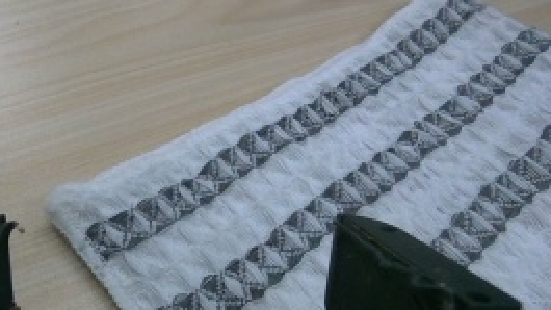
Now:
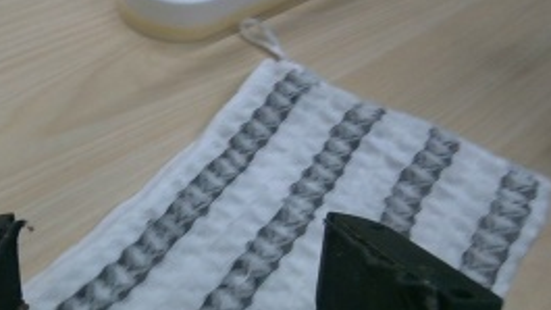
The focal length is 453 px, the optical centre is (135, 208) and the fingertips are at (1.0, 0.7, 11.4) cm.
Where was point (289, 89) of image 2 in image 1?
[461, 7]
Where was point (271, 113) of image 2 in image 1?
[441, 26]
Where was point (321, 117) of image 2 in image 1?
[493, 35]
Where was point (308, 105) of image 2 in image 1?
[480, 22]
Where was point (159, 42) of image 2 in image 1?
out of view
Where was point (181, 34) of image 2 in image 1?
out of view
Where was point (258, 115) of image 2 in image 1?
[429, 25]
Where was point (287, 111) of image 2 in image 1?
[458, 26]
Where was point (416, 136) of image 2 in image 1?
out of view
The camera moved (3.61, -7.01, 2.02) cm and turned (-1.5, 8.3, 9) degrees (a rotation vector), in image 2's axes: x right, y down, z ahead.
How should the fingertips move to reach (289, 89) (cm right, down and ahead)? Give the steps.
In image 1: (461, 7)
Lens distortion: small
Without the rotation = (461, 7) rotated by (1.5, -8.3, -9) degrees = (341, -31)
Parallax in y = -31 - 89 = -120 px
Pixels from centre = -31 - 208 = -239 px
Depth = (focal length × move down - pixels from centre × move ahead) / parallax = (453 × (-7.01) - (-239) × 2.02) / (-120) = (-3175.53 - (-482.78)) / (-120) = -2692.75 / (-120) = 22.4 cm
Right of the camera = (x - centre x) × depth / focal length = (289 - 135) × 22.4 / 453 = 7.6 cm
Down from the camera = (y - centre y) × depth / focal length = (89 - 208) × 22.4 / 453 = -5.9 cm
From the fingertips = (right, down, depth) - fingertips = (7.6, -5.9, 22.4) - (1.0, 0.7, 11.4) = (6.6, -6.6, 11.0) cm
Would closing now pinch that exact spot? no
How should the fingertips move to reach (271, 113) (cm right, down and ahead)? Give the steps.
In image 1: (441, 26)
Lens distortion: small
Without the rotation = (441, 26) rotated by (1.5, -8.3, -9) degrees = (327, -11)
Parallax in y = -11 - 113 = -124 px
Pixels from centre = -11 - 208 = -219 px
Depth = (focal length × move down - pixels from centre × move ahead) / parallax = (453 × (-7.01) - (-219) × 2.02) / (-124) = (-3175.53 - (-442.38)) / (-124) = -2733.15 / (-124) = 22.0 cm
Right of the camera = (x - centre x) × depth / focal length = (271 - 135) × 22.0 / 453 = 6.6 cm
Down from the camera = (y - centre y) × depth / focal length = (113 - 208) × 22.0 / 453 = -4.6 cm
From the fingertips = (right, down, depth) - fingertips = (6.6, -4.6, 22.0) - (1.0, 0.7, 11.4) = (5.6, -5.3, 10.6) cm
Would closing now pinch that exact spot? no
